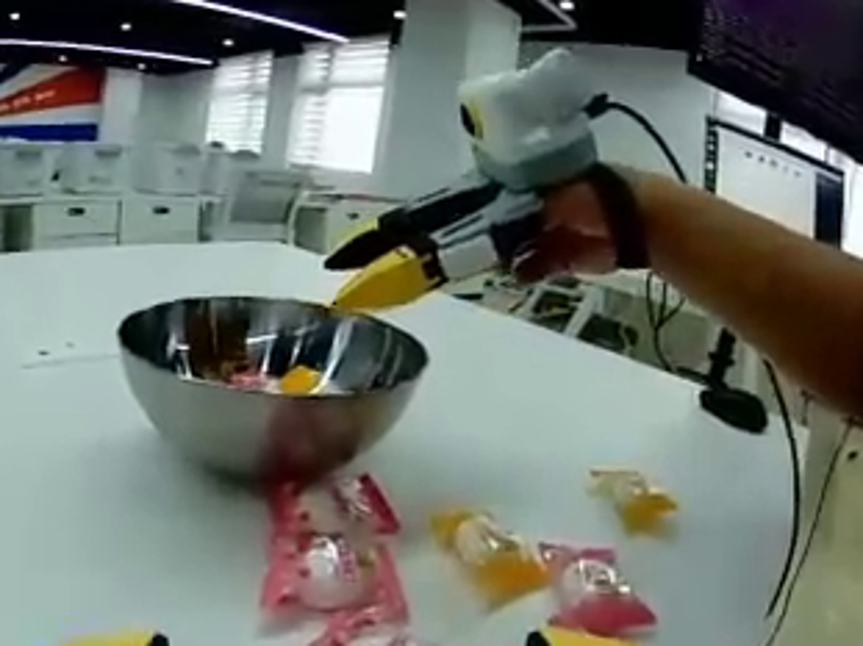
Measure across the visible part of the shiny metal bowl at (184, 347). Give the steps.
Real size ≈ 15.7 cm
Edge pixels: (131, 388), (412, 388)
Size in the image = 412 − 131 = 281 px
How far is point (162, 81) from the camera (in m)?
6.057
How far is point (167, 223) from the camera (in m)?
2.531
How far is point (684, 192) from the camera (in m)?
0.324
